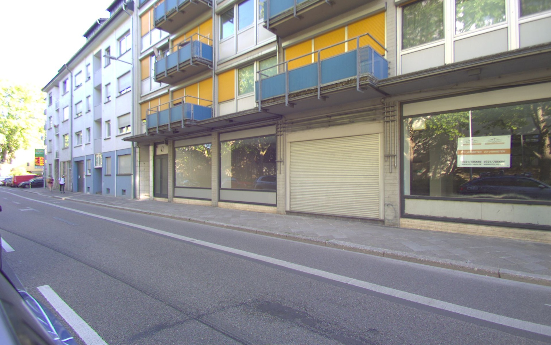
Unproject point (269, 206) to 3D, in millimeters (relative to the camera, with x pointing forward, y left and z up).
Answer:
(10980, 63, -1297)

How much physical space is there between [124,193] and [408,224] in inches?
742

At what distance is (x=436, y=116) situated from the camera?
7.71 meters

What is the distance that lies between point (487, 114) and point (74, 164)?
109ft

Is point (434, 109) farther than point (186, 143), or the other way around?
point (186, 143)

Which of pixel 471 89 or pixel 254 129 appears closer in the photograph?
pixel 471 89

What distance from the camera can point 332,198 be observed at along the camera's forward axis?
30.3 feet

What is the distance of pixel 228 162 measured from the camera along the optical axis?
13532mm

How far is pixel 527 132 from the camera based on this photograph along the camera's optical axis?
10745mm

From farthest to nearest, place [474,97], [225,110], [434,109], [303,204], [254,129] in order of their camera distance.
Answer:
1. [225,110]
2. [254,129]
3. [303,204]
4. [434,109]
5. [474,97]

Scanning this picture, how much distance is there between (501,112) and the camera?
7162mm

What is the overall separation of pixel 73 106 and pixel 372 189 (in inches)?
1241

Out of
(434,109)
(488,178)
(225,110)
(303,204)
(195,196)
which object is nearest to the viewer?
(434,109)

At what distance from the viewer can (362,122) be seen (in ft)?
28.1

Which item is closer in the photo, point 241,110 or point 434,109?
point 434,109

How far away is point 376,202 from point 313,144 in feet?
9.12

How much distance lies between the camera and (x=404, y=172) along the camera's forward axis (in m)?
7.77

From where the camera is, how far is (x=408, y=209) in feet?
25.2

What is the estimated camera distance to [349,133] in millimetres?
8830

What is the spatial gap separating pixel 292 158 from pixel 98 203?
44.4 feet

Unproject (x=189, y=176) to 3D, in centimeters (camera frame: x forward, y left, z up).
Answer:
(1653, 472, -27)

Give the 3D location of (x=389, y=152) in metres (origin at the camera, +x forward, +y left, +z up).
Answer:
(7.94, -3.28, 0.51)

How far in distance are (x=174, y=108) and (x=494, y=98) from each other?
11.3 metres
